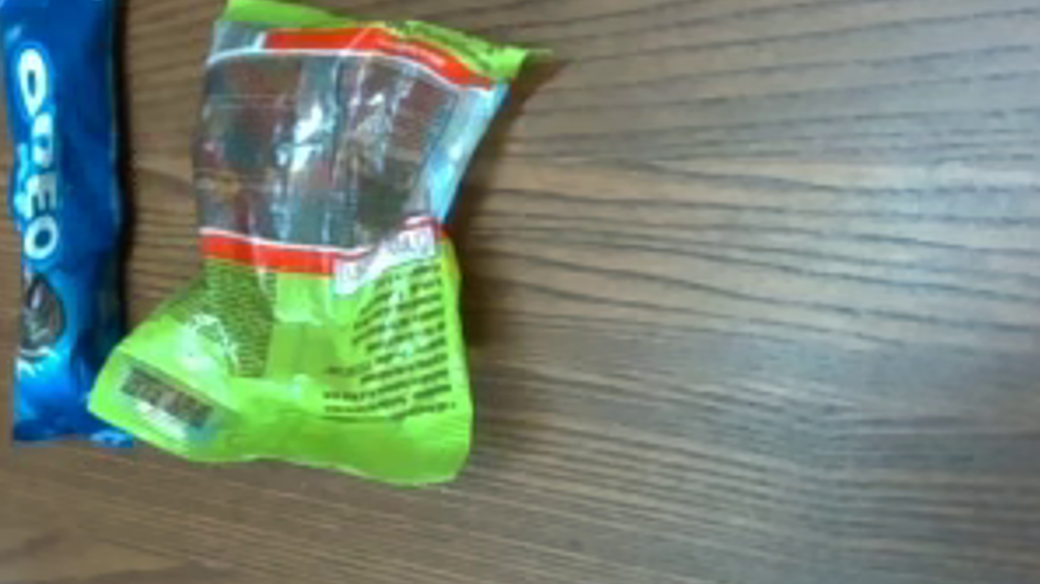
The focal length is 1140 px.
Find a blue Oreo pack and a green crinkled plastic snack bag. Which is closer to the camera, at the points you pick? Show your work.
Blue Oreo pack: at (50, 15), depth ≈ 45.5 cm
Green crinkled plastic snack bag: at (292, 365), depth ≈ 38.3 cm
Compare the depths: 38.3 < 45.5
Answer: green crinkled plastic snack bag
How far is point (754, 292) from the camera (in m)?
0.353
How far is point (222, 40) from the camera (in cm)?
42.5
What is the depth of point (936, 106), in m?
0.328
